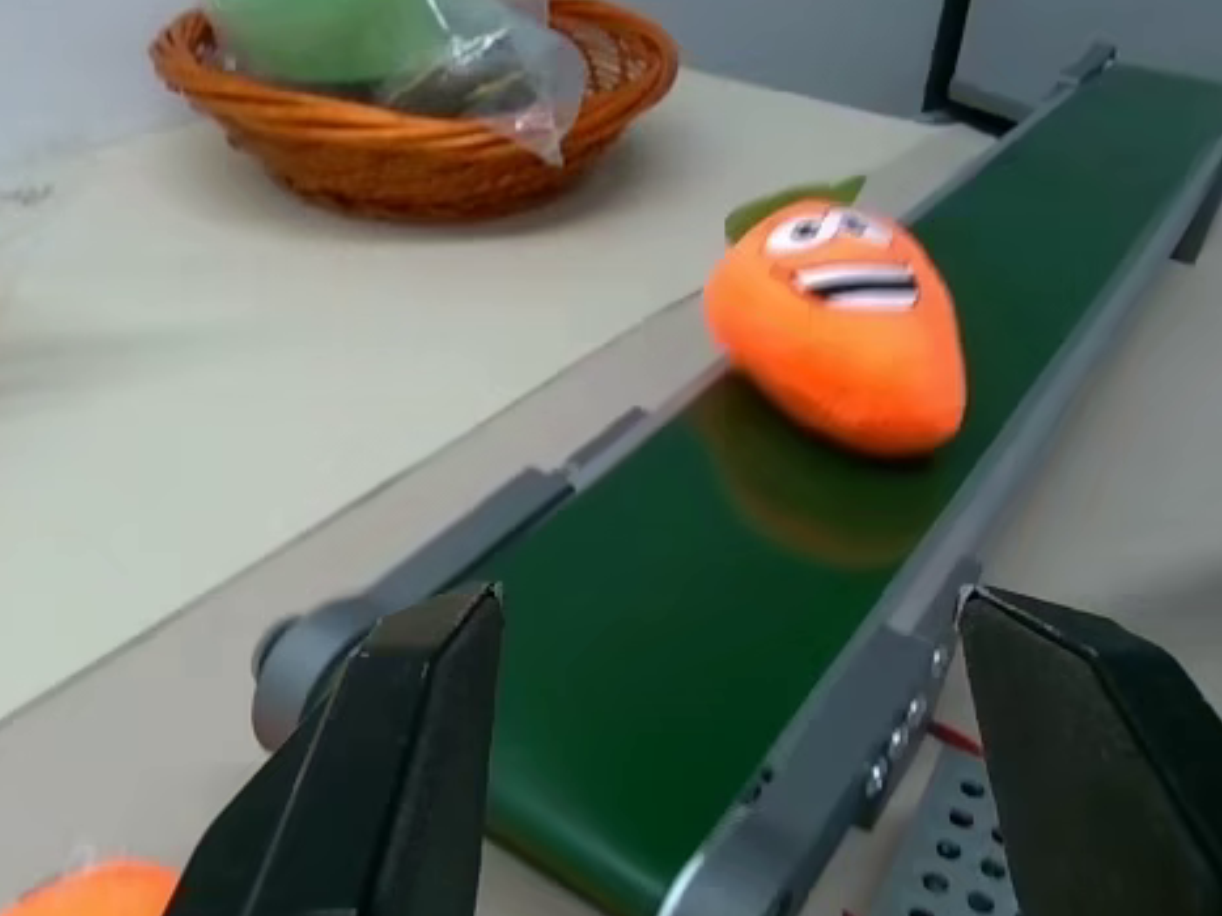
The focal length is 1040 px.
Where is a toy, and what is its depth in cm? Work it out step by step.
Position in the image: (843, 328)
Endpoints: (748, 231), (958, 428)
Size in the image = √((958 − 748)² + (428 − 231)²) = 288 px
Physical size ≈ 7.8 cm
Depth = focal length × physical size ÷ size in the image = 1040 × 7.8 ÷ 288 = 28.2 cm
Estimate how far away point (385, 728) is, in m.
0.071
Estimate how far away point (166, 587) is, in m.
0.315
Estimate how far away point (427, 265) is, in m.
0.498
